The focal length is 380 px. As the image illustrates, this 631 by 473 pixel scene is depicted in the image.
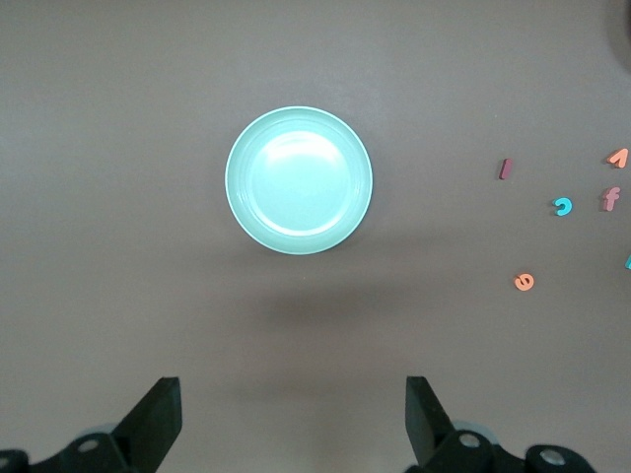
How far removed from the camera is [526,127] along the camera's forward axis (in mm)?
517

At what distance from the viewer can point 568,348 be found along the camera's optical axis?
57.5 centimetres

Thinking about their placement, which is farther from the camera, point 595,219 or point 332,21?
point 595,219

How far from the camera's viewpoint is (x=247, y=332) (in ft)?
1.901

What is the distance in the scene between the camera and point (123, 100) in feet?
1.702

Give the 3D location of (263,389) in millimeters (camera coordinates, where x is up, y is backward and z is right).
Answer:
(-234, -597, -86)

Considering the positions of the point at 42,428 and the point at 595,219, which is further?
the point at 42,428

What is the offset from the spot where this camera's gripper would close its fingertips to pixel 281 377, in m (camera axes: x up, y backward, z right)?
(-0.151, -0.428, -0.047)

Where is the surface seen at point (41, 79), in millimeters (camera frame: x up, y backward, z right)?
(220, -515, -376)

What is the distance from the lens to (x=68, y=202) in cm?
54.7

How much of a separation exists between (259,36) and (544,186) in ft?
1.445

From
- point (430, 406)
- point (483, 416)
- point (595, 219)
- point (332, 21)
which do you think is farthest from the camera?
point (483, 416)

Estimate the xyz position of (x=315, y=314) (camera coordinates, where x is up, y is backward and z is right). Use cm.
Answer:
(-11.1, -57.2, -0.4)

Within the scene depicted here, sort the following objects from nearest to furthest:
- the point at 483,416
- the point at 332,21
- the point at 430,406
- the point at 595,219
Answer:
the point at 430,406, the point at 332,21, the point at 595,219, the point at 483,416

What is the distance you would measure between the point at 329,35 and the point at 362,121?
11.8 cm

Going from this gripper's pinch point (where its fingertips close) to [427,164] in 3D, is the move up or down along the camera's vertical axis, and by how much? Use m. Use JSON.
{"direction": "up", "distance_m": 0.169}

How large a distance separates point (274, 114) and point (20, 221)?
1.331 ft

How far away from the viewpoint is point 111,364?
1.947ft

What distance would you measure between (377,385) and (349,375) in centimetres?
4.6

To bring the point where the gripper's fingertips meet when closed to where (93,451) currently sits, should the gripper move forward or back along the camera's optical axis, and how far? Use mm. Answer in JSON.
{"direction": "back", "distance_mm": 64}

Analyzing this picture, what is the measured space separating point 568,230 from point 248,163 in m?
0.462

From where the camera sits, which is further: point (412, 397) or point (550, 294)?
point (550, 294)

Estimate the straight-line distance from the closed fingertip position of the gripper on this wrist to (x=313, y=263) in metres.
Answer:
0.394

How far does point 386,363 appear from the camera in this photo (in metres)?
0.585

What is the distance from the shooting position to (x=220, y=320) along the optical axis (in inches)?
22.70

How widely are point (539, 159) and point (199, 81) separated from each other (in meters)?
0.478

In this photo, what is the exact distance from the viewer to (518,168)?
528 millimetres
